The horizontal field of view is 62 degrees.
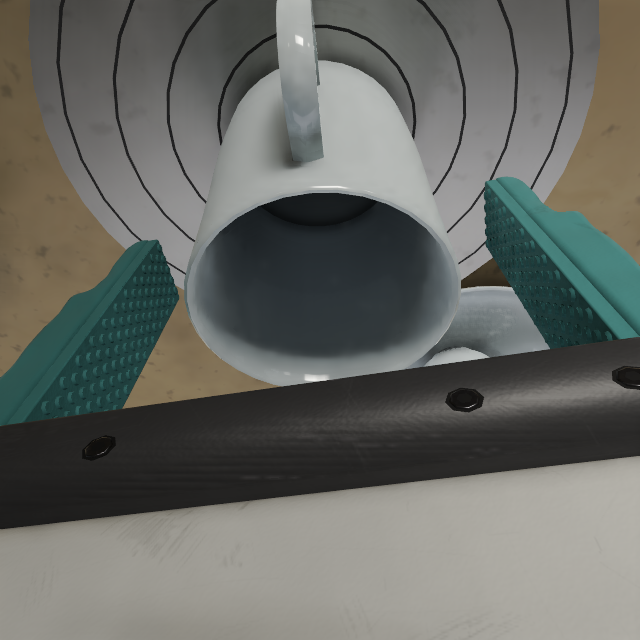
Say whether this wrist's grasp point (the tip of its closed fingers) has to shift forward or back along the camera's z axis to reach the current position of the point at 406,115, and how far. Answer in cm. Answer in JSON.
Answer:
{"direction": "forward", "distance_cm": 3.0}

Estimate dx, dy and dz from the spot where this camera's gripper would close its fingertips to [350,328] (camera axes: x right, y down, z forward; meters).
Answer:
(0.011, 0.030, 0.014)

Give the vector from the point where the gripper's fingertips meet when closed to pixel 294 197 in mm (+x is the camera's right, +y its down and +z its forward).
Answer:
(-12, -27, 49)

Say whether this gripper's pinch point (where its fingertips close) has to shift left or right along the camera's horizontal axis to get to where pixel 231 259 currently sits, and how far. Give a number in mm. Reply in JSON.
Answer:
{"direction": "left", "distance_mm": 34}

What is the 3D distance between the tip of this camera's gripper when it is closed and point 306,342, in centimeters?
3.7

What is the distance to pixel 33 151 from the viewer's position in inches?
13.13

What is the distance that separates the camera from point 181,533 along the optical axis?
5.8cm

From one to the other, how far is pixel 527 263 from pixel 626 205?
292 millimetres

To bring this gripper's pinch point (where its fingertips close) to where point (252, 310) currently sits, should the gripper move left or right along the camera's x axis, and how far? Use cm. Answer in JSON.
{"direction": "left", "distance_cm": 2.5}

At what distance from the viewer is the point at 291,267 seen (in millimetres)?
222

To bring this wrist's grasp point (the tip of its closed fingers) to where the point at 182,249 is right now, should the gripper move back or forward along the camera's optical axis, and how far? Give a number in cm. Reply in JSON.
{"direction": "forward", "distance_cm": 7.5}

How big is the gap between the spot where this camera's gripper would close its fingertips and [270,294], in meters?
0.034

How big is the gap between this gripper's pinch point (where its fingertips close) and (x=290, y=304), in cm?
3.3

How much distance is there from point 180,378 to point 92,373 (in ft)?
1.223

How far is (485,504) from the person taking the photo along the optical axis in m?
0.054

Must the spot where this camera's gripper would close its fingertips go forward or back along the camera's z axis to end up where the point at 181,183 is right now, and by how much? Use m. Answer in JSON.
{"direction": "forward", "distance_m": 0.050}

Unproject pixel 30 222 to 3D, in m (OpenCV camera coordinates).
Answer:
(-0.202, -0.068, 0.370)

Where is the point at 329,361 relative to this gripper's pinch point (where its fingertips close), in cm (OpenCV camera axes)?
(0.3, 4.1, 0.5)

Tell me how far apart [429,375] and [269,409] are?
0.075ft

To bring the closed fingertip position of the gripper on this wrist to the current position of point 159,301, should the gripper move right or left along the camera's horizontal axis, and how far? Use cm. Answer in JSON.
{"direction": "left", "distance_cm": 5.4}
